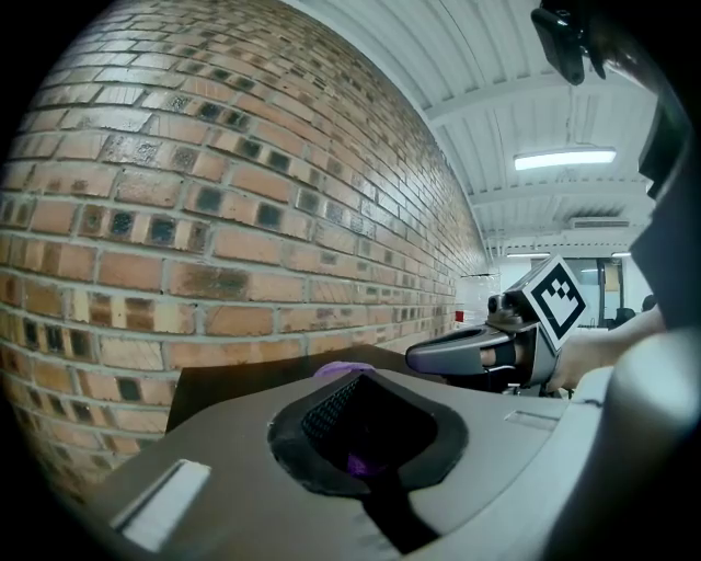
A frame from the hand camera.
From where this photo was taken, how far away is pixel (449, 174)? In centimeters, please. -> Roughly 120.4 centimeters from the viewpoint.
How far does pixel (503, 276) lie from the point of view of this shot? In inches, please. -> It's roughly 137.9 inches from the lens.
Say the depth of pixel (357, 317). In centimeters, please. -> Depth: 42.2 centimeters.
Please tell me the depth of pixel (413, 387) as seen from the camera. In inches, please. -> Around 2.9 inches.
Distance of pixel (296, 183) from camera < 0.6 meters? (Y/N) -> Y
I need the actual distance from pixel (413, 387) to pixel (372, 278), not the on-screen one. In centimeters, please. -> I'd say 39.5 centimeters.
